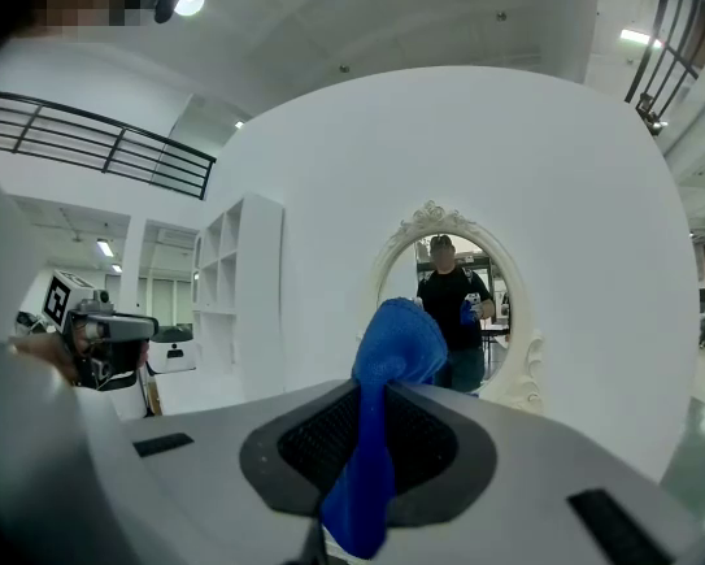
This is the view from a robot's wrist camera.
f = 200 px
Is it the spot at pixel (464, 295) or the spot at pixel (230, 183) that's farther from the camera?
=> The spot at pixel (230, 183).
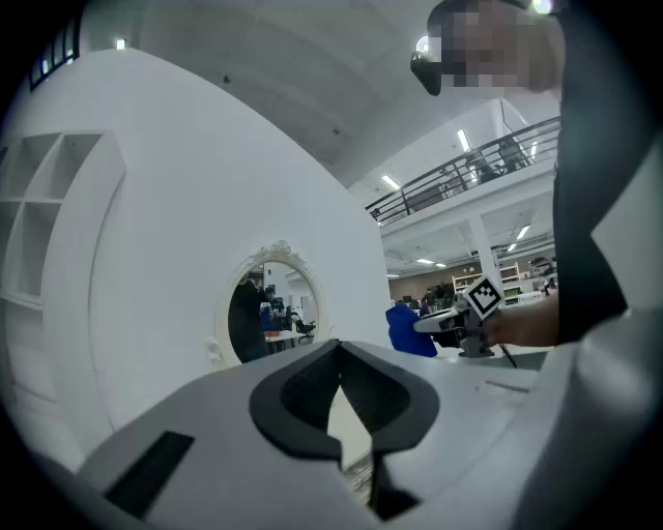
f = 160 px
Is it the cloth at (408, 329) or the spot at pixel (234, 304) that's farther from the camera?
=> The spot at pixel (234, 304).
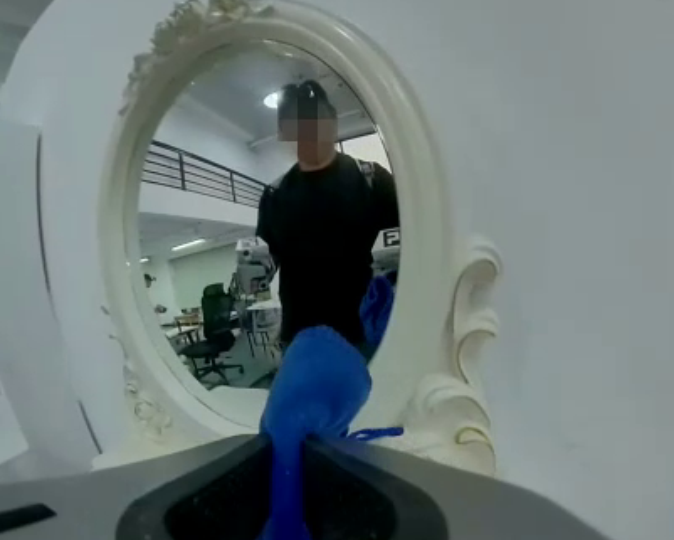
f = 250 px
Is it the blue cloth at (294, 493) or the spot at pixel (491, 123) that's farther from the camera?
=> The spot at pixel (491, 123).
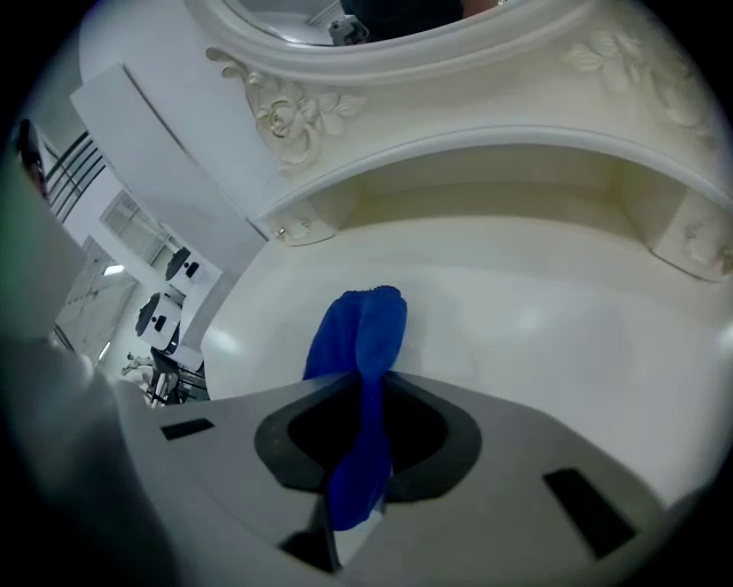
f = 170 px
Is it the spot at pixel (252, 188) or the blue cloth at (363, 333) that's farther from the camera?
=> The spot at pixel (252, 188).
